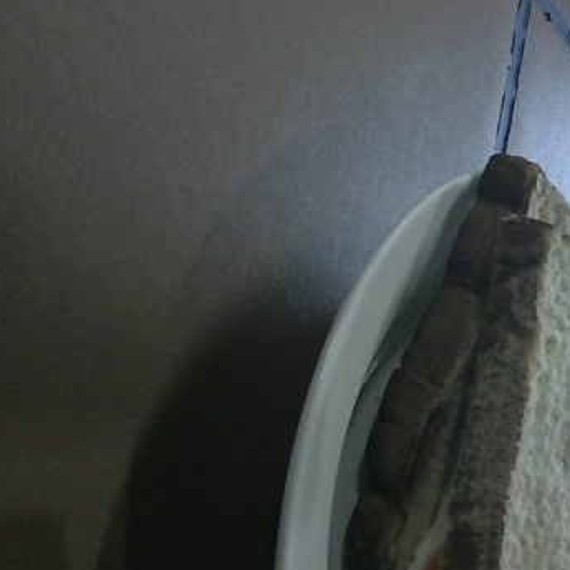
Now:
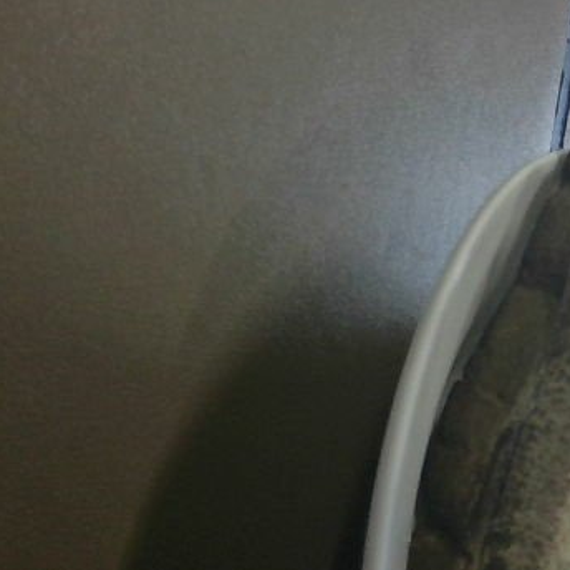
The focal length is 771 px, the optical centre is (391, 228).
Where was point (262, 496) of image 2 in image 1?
[235, 456]
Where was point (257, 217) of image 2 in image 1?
[228, 233]
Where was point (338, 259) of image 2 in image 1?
[297, 265]
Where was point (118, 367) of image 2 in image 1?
[118, 353]
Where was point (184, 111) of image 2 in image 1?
[168, 151]
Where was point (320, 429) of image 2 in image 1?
[283, 404]
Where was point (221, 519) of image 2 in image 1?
[201, 474]
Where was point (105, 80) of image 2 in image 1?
[105, 130]
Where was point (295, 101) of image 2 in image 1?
[259, 137]
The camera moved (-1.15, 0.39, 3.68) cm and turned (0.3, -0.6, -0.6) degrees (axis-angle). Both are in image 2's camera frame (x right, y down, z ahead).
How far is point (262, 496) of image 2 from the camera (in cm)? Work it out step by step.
In image 1: (235, 456)
Lens distortion: small
Without the rotation = (235, 456) rotated by (-0.3, 0.6, 0.6) degrees = (241, 458)
Disparity in y = 458 - 496 = -38 px
Pixels from centre = 458 - 228 = 230 px
Depth = (focal length * move down - pixels from centre * move ahead) / disparity = (771 * 0.39 - 230 * 3.68) / (-38) = (300.69 - 846.4) / (-38) = -545.71 / (-38) = 14.4 cm
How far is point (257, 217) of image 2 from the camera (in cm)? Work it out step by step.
In image 1: (228, 233)
Lens distortion: small
Without the rotation = (228, 233) rotated by (-0.3, 0.6, 0.6) degrees = (236, 235)
Disparity in x = 236 - 257 = -21 px
Pixels from centre = 236 - 391 = -155 px
Depth = (focal length * move right - pixels from centre * move ahead) / disparity = (771 * (-1.15) - (-155) * 3.68) / (-21) = (-886.65 - (-570.4)) / (-21) = -316.25 / (-21) = 15.1 cm
